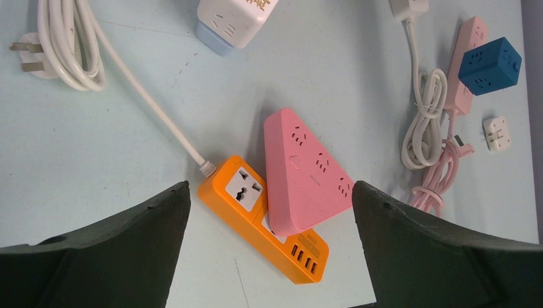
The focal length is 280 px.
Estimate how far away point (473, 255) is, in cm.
5.9
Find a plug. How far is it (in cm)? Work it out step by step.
Position in the image: (496, 129)
Edges: (493, 118), (502, 150)
Size in the image = sqrt((502 - 493)**2 + (150 - 118)**2) = 33 px
Actual size ~ 6.4 cm
Distance from the camera = focal length * actual size / size in the image = 280 * 6.4 / 33 = 54.3 cm
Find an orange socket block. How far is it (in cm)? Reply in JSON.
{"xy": [296, 253], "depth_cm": 28.3}
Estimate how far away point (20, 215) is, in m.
0.22
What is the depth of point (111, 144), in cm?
25.3
